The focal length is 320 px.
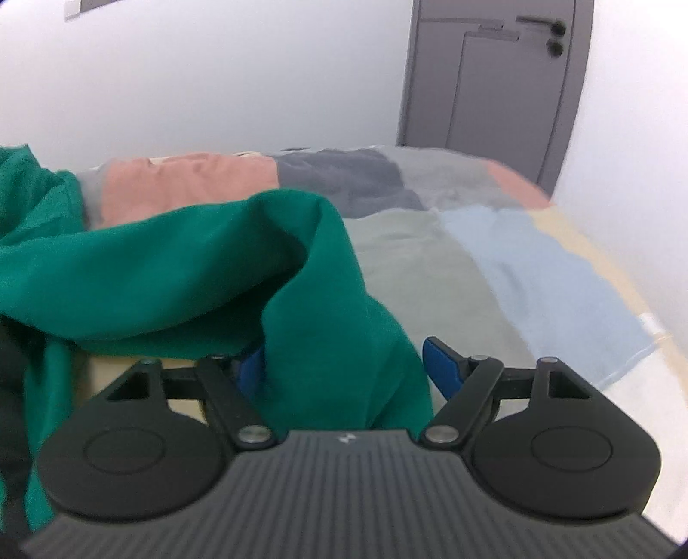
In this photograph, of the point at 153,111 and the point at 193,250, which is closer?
the point at 193,250

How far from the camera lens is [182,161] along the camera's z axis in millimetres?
303

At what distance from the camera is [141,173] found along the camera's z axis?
280 mm

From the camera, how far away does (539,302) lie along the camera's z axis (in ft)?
0.685

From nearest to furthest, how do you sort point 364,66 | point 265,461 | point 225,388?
point 265,461 < point 225,388 < point 364,66

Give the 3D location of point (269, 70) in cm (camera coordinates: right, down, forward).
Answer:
(-31.8, -81.0, 109.2)

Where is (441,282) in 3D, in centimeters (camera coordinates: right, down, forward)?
(6.6, 0.9, 22.0)

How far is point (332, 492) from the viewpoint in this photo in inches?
1.68

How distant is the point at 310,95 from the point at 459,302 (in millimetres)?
1285

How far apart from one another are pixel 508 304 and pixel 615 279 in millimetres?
156

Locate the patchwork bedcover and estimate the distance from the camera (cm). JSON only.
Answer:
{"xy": [494, 257], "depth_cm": 24.7}

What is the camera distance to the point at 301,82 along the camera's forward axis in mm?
1167

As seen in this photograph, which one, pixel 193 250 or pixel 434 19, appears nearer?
pixel 193 250

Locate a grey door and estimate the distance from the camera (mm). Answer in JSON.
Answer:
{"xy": [494, 82], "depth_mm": 872}

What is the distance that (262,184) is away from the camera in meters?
0.303

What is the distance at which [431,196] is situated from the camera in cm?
33.4

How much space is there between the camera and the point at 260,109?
3.874ft

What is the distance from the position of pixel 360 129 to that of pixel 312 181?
1.206 m

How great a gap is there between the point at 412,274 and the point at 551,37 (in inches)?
37.75
